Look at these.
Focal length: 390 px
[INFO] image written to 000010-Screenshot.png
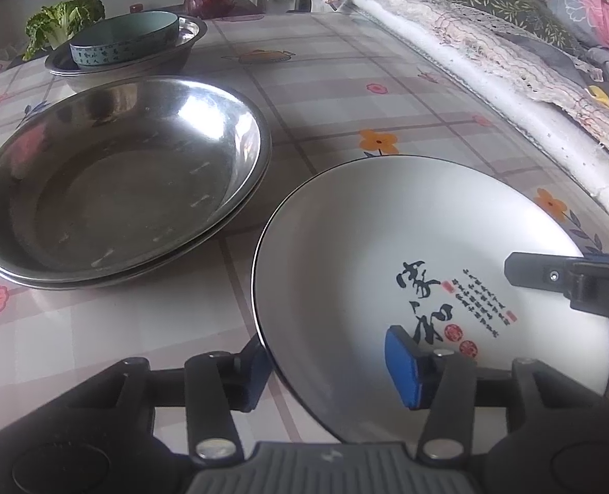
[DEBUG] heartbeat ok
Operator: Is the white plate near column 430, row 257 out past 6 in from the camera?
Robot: Yes
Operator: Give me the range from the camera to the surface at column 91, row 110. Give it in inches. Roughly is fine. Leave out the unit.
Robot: 10
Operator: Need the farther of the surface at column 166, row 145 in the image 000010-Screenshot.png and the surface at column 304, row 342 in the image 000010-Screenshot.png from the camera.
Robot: surface at column 166, row 145 in the image 000010-Screenshot.png
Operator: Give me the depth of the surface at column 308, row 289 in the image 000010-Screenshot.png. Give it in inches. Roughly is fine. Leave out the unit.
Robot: 7
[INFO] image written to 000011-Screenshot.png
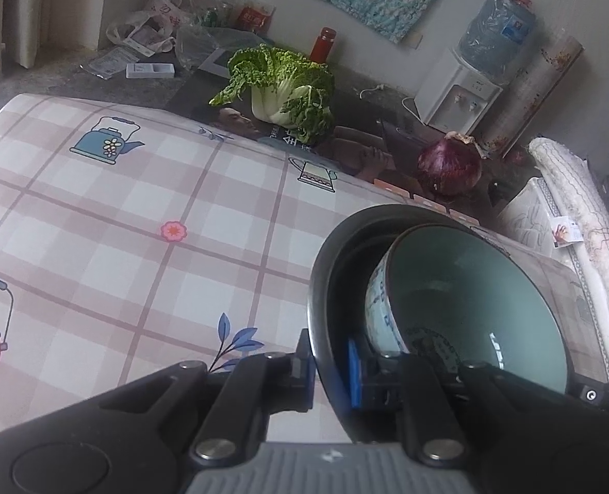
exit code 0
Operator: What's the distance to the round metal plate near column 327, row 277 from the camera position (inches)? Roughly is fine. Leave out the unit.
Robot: 6
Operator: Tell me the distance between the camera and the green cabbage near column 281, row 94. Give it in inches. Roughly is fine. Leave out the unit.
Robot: 19
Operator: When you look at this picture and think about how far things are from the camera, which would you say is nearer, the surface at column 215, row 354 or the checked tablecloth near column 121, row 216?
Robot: surface at column 215, row 354
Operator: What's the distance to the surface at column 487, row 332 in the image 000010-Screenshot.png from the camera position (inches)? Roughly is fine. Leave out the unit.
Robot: 7
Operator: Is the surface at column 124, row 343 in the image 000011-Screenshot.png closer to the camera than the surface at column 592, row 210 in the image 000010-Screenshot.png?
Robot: Yes
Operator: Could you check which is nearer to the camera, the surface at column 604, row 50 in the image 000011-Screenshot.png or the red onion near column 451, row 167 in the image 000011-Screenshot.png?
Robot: red onion near column 451, row 167 in the image 000011-Screenshot.png
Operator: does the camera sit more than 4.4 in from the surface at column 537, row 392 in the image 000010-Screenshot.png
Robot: No
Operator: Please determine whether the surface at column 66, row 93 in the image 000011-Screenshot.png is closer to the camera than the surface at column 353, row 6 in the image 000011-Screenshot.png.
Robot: Yes
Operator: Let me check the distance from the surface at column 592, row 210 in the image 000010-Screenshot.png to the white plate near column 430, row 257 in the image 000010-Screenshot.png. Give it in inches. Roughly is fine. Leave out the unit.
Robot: 8
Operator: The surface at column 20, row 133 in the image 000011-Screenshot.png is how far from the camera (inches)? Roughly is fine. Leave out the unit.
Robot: 12
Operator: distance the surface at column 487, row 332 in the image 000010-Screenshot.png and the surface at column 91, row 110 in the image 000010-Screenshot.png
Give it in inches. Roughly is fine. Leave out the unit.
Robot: 12
